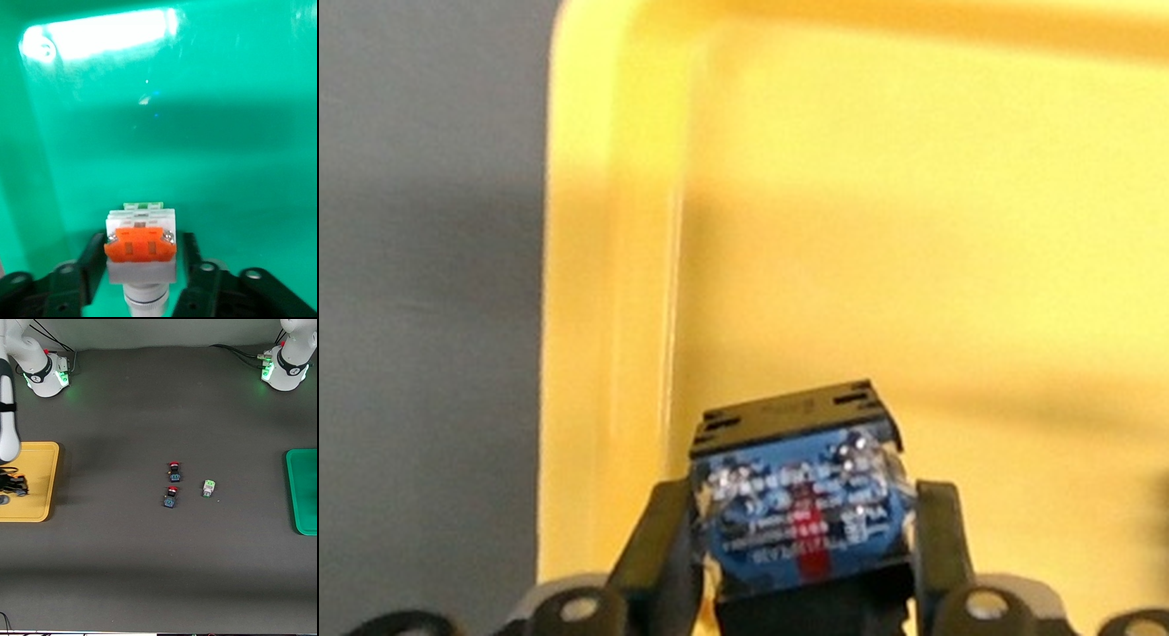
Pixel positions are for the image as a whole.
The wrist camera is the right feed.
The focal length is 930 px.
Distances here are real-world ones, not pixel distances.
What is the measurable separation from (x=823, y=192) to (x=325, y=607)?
8.02 inches

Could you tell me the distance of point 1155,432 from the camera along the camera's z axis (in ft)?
0.776

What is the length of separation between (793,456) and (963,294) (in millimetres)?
98

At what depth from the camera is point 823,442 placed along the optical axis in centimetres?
15.6

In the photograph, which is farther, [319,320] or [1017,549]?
[319,320]

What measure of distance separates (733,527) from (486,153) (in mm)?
141

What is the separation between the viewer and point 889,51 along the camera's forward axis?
221 millimetres

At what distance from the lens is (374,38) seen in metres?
0.248

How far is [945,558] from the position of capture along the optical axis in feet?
0.437

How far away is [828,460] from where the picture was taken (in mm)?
155

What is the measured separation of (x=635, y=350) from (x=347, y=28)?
11.5 centimetres

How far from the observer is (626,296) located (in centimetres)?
23.1

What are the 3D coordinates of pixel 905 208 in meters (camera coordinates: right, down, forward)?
(0.041, -0.028, 0.231)

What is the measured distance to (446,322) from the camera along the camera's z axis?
0.883ft

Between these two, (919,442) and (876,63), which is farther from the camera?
(919,442)

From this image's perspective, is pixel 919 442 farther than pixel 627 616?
Yes

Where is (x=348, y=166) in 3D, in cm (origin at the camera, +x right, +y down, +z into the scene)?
(-10.7, -4.2, 26.0)
